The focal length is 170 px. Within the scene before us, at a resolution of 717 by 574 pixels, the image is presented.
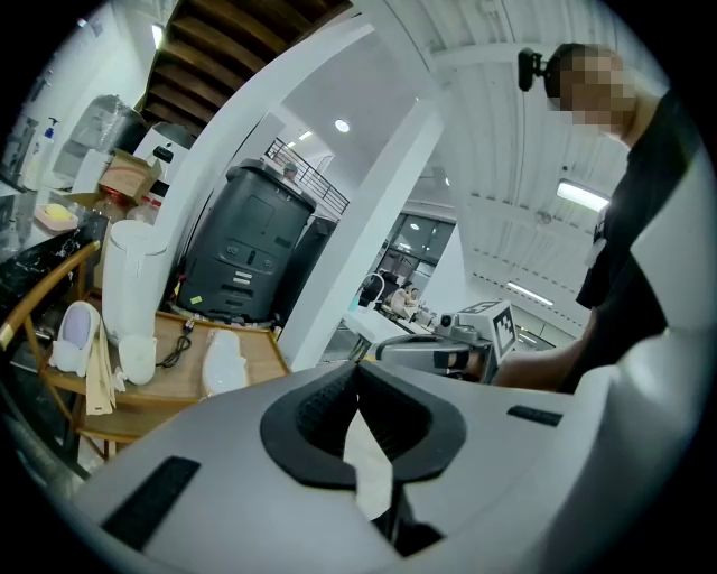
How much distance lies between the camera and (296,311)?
104.4 centimetres

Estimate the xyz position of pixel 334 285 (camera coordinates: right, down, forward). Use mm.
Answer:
(-118, 20, 916)

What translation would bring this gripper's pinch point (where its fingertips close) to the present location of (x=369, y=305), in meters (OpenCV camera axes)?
(0.110, 0.160, 1.388)

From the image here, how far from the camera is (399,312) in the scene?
340.1 cm

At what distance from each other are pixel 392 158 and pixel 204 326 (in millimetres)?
1302

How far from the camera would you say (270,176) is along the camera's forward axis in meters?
0.744

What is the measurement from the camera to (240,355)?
400 mm

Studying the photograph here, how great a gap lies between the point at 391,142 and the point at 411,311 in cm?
304.2

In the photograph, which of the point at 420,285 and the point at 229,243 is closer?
the point at 229,243

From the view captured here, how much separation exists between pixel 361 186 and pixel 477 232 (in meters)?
2.931

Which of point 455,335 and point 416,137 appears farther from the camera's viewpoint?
point 416,137

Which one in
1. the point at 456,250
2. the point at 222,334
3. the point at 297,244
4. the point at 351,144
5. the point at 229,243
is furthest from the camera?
the point at 456,250

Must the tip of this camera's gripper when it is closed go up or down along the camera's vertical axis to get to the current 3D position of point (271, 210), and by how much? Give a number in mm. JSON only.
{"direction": "up", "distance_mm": 456}

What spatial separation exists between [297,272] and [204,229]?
2.474ft

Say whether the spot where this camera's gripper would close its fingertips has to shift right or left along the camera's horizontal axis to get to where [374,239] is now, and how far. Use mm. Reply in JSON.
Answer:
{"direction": "right", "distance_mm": 103}

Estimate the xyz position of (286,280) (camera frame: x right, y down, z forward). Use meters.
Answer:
(-0.587, -0.008, 1.360)

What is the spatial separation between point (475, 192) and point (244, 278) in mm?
2891

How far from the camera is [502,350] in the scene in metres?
0.166

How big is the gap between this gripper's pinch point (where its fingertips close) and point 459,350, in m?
0.128

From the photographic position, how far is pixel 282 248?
1.000 m

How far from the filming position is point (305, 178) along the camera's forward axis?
4880 mm

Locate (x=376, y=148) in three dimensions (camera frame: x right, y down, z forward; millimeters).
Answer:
(584, -3702, 3950)

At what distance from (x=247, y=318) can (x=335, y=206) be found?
5.592m

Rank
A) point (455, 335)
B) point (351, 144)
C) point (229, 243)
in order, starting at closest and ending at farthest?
point (455, 335) → point (229, 243) → point (351, 144)

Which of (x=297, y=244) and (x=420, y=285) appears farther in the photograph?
(x=420, y=285)

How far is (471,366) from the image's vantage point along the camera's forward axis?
0.551 feet

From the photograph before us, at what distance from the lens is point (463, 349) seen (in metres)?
0.169
